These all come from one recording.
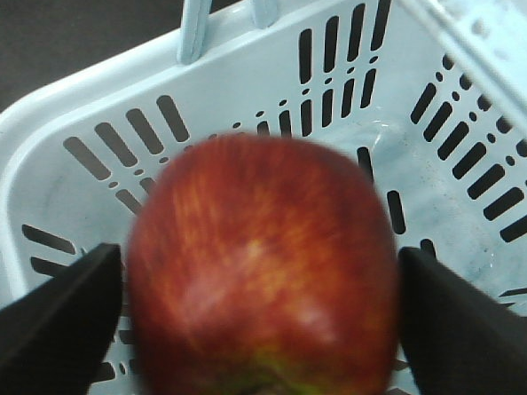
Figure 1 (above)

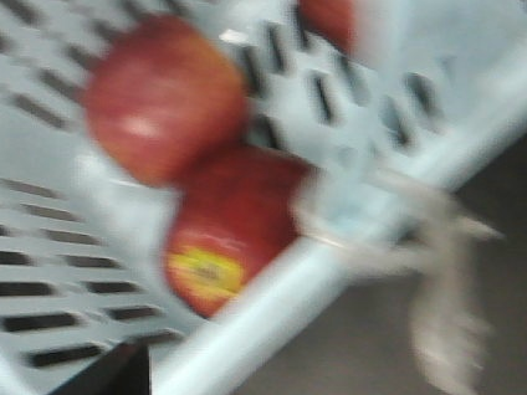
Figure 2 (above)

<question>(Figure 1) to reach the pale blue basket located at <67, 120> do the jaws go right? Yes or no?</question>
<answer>no</answer>
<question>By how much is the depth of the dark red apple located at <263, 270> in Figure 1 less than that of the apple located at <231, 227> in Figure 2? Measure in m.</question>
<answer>0.165</answer>
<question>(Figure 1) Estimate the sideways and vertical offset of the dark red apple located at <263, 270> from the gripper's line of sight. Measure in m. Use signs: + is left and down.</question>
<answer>(+0.001, -0.018)</answer>
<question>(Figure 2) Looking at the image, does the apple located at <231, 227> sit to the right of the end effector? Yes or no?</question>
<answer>no</answer>
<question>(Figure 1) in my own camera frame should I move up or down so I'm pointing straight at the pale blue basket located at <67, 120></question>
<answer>up</answer>
